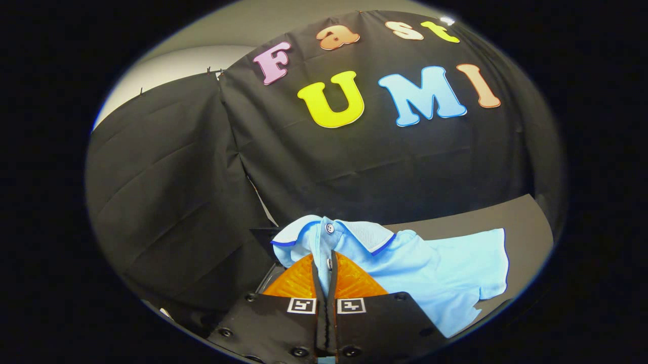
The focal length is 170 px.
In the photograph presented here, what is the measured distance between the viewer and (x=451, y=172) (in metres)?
0.659

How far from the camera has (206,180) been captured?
726mm

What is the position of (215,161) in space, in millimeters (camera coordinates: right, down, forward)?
(-644, -178, 768)

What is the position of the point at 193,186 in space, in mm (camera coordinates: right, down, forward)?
(-724, -16, 662)

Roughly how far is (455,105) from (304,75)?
0.772 m

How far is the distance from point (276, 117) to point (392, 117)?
600 mm

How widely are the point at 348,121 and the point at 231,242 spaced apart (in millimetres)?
984

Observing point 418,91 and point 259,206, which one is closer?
point 418,91

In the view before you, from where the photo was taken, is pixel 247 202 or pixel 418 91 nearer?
pixel 418 91

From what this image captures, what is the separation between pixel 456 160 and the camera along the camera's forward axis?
2.034ft

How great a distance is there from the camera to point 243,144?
0.851 metres

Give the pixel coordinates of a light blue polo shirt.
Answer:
(430, 268)

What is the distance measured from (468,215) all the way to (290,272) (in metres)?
0.648

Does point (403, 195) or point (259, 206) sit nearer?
point (403, 195)

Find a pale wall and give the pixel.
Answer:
(167,65)

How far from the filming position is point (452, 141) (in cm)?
58.9

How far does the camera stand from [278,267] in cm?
56.7

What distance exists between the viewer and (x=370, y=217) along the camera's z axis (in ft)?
3.086

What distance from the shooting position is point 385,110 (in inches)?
25.99
